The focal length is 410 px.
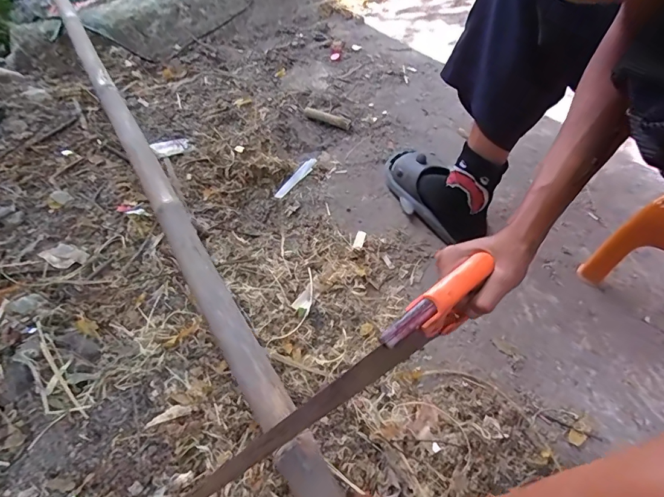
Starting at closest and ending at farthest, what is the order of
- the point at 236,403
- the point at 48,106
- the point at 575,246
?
the point at 236,403
the point at 575,246
the point at 48,106

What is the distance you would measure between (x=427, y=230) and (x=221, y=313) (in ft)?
1.57

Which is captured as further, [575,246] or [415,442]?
[575,246]

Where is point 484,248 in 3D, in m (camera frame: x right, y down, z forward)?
(0.167, 0.000, 0.446)

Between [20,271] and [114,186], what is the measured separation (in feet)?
0.88

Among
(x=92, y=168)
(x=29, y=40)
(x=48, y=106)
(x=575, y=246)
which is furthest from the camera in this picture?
(x=29, y=40)

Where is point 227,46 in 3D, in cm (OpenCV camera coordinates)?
(-36.8, -71.6, 143.9)

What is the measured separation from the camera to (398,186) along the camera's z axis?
90.7 cm

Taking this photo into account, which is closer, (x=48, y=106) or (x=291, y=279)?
(x=291, y=279)

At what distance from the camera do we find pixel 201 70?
52.22 inches

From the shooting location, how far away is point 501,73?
639 millimetres

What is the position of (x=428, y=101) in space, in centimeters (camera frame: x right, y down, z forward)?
(26.9, -41.1, 113.9)

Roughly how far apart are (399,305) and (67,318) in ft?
1.80

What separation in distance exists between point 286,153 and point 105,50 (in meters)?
0.76

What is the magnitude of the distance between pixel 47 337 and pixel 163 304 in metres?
0.16

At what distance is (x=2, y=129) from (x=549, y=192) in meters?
1.17

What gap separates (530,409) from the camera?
0.62m

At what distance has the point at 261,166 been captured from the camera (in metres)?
0.97

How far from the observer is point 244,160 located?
1.01m

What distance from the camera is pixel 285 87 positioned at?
4.157ft

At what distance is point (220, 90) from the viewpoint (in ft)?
4.10

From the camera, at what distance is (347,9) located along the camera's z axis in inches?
63.43

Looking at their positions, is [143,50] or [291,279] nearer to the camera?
[291,279]
